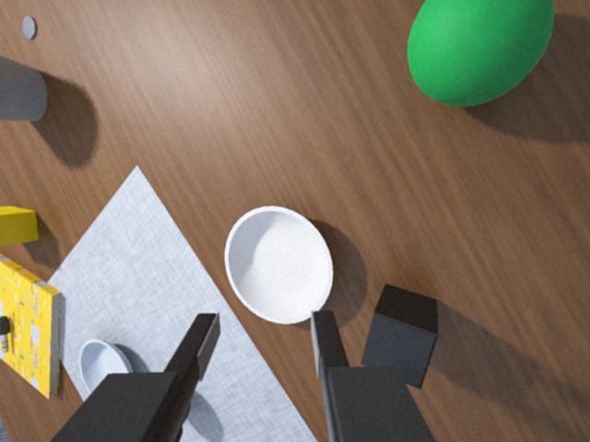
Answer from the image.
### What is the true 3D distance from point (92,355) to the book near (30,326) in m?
~0.115 m

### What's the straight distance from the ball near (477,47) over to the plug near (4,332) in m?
~0.569 m

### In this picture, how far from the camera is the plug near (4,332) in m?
~0.394 m

